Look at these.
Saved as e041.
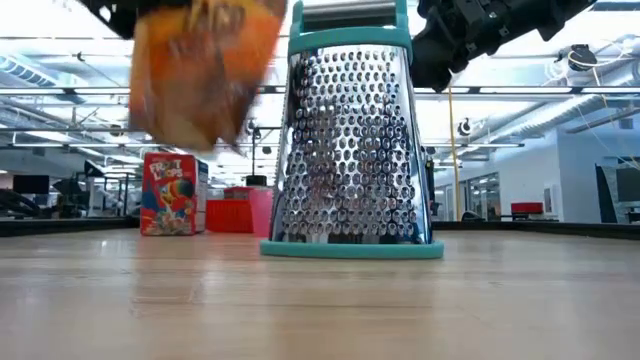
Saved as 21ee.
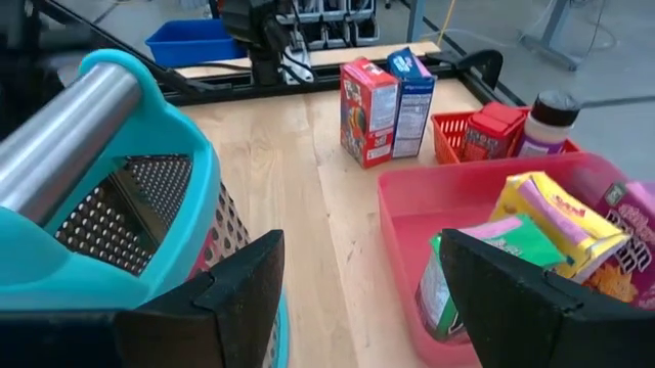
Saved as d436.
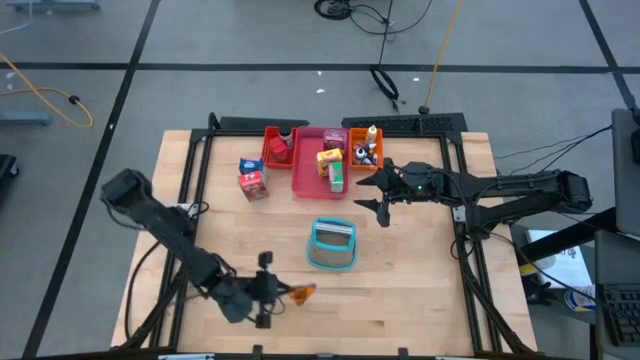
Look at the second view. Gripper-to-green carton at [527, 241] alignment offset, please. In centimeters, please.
right: 12 / down: 5
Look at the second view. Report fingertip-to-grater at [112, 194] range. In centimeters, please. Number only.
18
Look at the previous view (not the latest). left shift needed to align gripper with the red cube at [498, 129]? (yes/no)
No
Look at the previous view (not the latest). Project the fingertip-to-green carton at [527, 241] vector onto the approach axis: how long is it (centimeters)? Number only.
9
